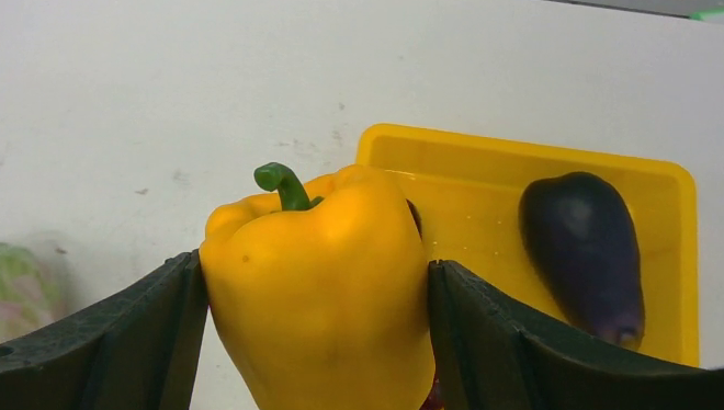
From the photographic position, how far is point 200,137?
0.453 meters

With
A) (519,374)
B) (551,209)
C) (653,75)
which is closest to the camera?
(519,374)

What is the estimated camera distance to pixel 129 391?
85mm

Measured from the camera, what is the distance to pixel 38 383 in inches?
2.26

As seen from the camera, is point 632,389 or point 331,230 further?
point 331,230

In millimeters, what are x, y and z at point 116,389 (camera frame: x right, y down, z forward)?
(-43, 32, 80)

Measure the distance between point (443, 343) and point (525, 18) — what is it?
441 mm

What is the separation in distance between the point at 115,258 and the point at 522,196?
356 millimetres

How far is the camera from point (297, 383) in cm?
12.8

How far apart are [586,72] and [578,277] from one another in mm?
218

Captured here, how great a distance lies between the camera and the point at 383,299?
12.8 centimetres

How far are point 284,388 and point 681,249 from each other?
1.073 ft

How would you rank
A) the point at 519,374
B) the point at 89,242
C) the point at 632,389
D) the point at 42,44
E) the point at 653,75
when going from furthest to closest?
1. the point at 42,44
2. the point at 653,75
3. the point at 89,242
4. the point at 519,374
5. the point at 632,389

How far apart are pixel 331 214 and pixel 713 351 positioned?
0.394 meters

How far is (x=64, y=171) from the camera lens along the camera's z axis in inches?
17.57

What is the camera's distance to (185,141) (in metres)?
0.452

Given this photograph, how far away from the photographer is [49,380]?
0.059 meters

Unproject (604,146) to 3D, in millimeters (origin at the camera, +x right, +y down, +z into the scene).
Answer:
(214, -52, 437)

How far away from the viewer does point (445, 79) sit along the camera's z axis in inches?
18.28

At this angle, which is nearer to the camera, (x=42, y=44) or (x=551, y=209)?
(x=551, y=209)

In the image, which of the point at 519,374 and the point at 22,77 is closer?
the point at 519,374

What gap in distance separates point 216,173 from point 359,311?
1.145 feet

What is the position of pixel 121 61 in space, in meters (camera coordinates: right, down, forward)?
(-0.255, -0.151, 0.483)
